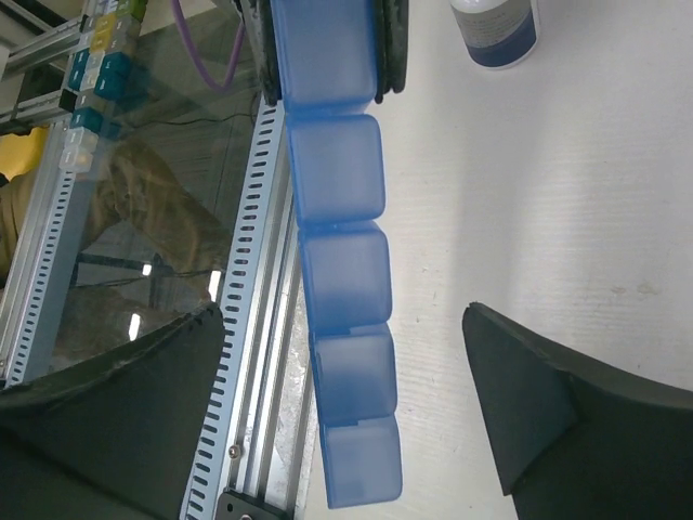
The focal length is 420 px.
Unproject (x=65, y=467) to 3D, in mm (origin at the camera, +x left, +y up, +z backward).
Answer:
(45, -33, -67)

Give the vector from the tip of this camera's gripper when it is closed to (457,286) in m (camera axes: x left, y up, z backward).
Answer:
(-0.076, 0.002, -0.138)

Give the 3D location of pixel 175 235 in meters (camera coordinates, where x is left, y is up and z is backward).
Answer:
(0.187, 0.030, -0.457)

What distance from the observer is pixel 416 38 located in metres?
0.347

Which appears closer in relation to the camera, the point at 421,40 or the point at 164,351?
the point at 164,351

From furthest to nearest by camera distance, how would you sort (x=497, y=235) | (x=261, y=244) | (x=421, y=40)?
1. (x=261, y=244)
2. (x=421, y=40)
3. (x=497, y=235)

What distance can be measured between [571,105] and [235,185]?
30.2 centimetres

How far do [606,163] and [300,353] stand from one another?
255 millimetres

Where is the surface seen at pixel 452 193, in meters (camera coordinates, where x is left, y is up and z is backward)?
(-0.075, 0.050, -0.303)

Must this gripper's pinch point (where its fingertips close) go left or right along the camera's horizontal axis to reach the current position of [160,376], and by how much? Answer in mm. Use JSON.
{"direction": "left", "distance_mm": 43}

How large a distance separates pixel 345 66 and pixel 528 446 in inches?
3.87

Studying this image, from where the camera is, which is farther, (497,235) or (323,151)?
(497,235)

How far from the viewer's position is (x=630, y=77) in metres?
0.261

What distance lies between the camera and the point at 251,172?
0.413m

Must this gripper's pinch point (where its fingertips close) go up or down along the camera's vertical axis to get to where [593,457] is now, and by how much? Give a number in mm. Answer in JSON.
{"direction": "down", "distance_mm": 16}

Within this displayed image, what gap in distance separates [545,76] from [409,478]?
287 mm

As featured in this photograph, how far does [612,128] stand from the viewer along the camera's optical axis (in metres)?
0.260

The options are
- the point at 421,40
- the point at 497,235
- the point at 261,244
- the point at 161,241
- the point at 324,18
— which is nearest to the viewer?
the point at 324,18

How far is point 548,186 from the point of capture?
0.271 meters

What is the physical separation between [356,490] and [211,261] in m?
0.336

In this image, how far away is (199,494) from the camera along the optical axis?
14.25 inches

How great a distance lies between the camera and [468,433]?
0.867 feet

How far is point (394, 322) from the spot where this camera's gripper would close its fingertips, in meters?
0.161

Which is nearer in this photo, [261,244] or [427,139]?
[427,139]

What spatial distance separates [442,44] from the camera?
333mm

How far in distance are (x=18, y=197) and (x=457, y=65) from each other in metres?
0.754

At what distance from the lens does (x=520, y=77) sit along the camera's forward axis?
296 mm
